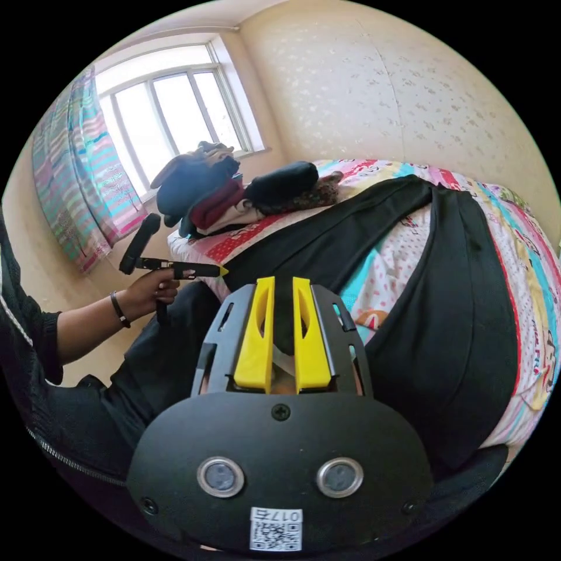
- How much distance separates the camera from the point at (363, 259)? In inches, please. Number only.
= 11.8
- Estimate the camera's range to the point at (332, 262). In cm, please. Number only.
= 32.3
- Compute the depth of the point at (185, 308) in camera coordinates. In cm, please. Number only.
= 39.0
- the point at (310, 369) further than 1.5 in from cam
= Yep.
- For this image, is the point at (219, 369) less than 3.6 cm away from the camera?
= Nope.
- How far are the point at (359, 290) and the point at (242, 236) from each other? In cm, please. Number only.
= 43.8
